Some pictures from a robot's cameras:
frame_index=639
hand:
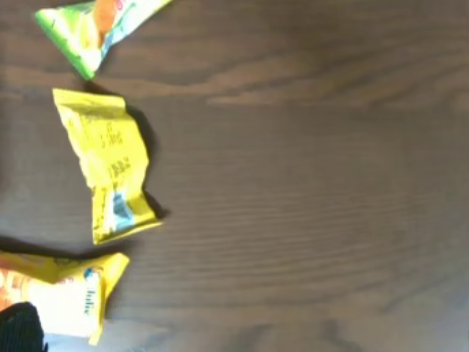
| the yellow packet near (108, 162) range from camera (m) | 0.309 |
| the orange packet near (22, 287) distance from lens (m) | 0.295 |
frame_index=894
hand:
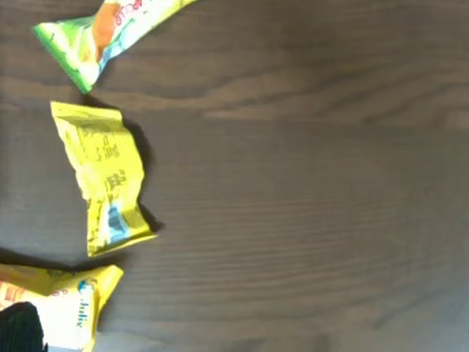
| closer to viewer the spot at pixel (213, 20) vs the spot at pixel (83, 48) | spot at pixel (83, 48) |
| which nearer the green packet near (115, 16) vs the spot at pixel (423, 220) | green packet near (115, 16) |
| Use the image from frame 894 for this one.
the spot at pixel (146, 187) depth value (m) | 0.352 |
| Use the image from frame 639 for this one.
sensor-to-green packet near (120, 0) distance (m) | 0.322 |
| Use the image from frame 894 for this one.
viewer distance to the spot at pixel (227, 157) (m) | 0.365 |
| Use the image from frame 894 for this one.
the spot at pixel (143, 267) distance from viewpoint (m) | 0.347 |
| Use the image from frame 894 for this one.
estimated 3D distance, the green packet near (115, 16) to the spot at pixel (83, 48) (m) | 0.032 |
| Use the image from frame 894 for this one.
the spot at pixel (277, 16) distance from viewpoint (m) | 0.382 |
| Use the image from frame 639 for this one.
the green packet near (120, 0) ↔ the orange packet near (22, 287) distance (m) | 0.210 |
